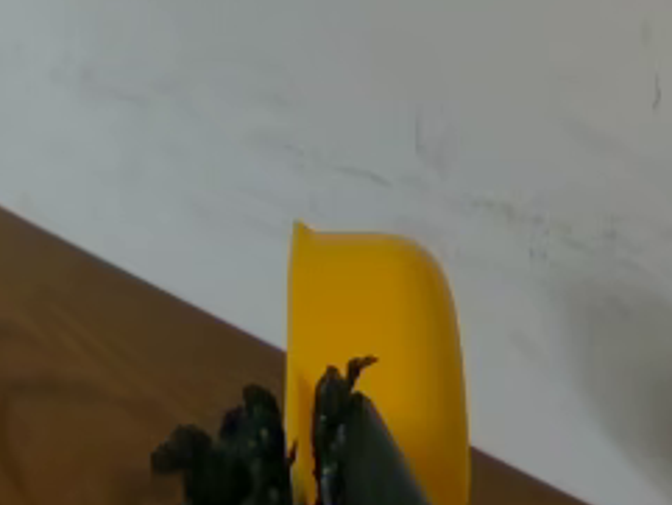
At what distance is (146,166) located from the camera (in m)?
0.457

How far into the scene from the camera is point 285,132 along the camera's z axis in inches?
14.32

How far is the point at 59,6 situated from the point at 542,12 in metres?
0.256

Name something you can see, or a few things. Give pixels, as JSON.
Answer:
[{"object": "scoop", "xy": [380, 338]}]

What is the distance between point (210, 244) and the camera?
0.463 m

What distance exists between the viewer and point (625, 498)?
0.370 metres

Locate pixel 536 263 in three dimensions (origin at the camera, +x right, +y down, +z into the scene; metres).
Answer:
(0.068, 0.003, 0.318)

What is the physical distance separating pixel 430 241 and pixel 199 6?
0.420 feet

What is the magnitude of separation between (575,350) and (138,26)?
22.2 cm

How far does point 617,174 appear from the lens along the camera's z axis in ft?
0.891

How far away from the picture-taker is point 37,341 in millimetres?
521

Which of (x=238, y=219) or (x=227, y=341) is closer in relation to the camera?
(x=238, y=219)

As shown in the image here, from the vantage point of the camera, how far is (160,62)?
1.276 ft

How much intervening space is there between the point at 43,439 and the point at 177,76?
0.203 metres

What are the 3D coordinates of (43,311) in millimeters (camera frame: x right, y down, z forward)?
(-176, 35, 540)

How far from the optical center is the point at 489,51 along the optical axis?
27.2cm

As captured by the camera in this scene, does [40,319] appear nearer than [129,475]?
No

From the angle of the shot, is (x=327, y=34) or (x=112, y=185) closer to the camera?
(x=327, y=34)
